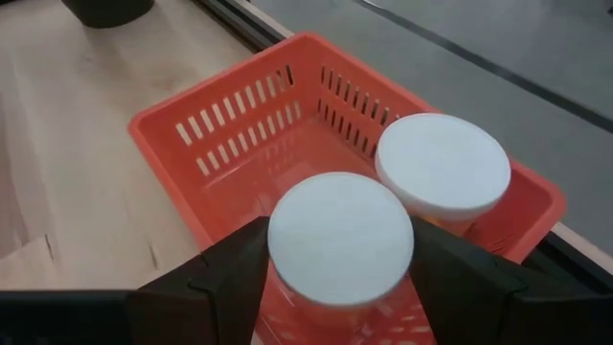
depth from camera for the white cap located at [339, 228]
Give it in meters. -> It's roughly 0.094 meters from the lens.
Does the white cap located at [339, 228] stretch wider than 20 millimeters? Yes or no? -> yes
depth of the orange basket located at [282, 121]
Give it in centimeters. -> Maybe 20.1 centimeters.
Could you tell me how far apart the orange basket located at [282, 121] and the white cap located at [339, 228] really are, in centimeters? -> About 12.1 centimeters.
